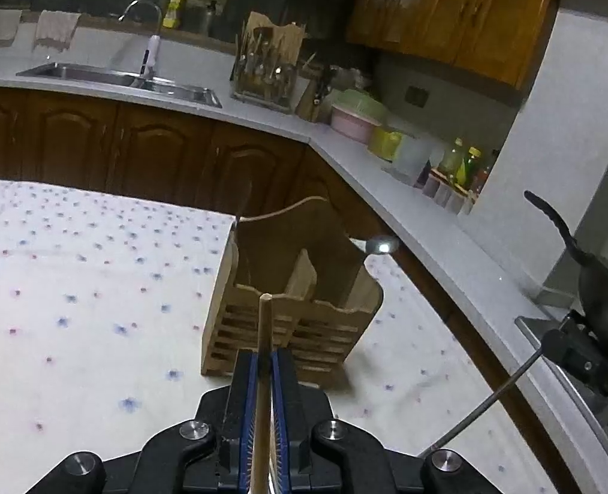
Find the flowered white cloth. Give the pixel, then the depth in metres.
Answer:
[38, 322], 0.301 metres

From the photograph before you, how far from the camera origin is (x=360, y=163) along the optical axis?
1274 millimetres

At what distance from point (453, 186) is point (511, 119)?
39.5 centimetres

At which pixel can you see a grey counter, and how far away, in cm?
[428,226], 92.5 cm

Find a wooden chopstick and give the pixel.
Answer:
(260, 442)

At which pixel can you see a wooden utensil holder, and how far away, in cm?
(296, 304), 31.9 cm

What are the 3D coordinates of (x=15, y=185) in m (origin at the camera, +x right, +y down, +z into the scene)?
(-0.479, -0.112, 0.480)

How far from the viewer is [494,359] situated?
0.557m

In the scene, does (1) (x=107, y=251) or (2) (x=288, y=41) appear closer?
(1) (x=107, y=251)

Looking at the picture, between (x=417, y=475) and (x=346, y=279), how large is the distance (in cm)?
32.2

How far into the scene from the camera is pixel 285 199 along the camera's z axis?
1.505 metres

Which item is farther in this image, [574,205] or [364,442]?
[574,205]

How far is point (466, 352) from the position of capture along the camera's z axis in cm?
56.0

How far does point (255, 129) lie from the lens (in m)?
1.309

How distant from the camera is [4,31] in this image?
3.584 ft

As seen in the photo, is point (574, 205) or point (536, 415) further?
point (574, 205)

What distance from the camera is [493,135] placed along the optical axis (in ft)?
4.098

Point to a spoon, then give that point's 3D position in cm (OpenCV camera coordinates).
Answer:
[383, 247], at (8.2, 0.0, 37.5)

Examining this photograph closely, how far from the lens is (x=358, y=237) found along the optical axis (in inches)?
39.76

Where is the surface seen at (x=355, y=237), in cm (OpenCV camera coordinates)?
(14.2, -2.8, 102.4)

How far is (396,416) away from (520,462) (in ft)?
0.714

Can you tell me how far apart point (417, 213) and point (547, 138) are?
17.47 inches
